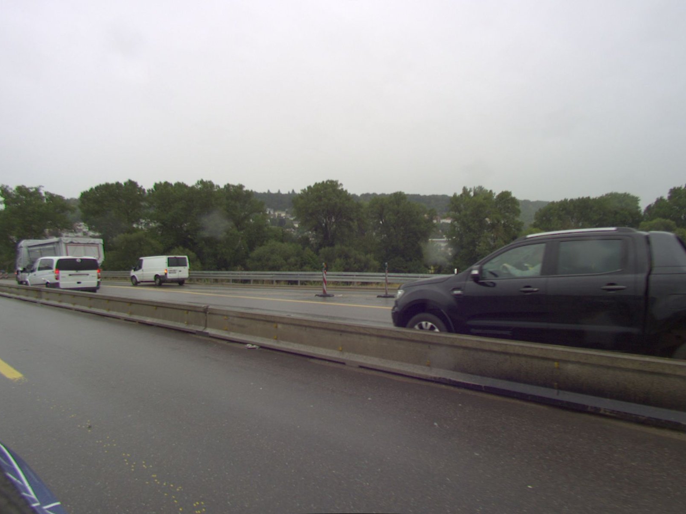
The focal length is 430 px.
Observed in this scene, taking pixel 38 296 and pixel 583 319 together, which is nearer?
pixel 583 319

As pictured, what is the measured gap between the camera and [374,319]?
37.5 feet

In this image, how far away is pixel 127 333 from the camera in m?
11.0

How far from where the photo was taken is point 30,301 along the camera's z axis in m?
17.4

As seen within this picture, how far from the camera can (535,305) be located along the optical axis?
5.04 m

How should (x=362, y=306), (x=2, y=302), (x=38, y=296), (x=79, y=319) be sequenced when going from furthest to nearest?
1. (x=2, y=302)
2. (x=38, y=296)
3. (x=362, y=306)
4. (x=79, y=319)

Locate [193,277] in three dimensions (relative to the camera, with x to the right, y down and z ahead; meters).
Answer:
(-10.35, 1.37, 29.88)

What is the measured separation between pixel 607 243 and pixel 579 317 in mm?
882

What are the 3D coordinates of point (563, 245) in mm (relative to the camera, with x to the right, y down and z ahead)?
(2585, -132, 4939)

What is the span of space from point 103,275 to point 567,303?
65.2ft

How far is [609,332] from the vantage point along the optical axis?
4534 mm

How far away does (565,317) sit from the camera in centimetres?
477

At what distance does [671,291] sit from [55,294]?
1775 centimetres

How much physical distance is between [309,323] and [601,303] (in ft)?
23.6

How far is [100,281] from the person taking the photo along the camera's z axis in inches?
765

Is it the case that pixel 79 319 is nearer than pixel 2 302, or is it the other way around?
pixel 79 319

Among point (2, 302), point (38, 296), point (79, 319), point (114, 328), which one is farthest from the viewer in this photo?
point (2, 302)

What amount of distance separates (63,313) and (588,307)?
1478 centimetres

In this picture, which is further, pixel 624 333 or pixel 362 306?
pixel 362 306

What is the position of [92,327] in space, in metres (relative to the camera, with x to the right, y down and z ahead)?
(-6.15, 1.67, 10.71)

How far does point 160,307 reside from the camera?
10.0 meters

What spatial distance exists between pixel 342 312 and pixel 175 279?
63.4ft

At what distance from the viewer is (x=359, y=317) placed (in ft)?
39.1
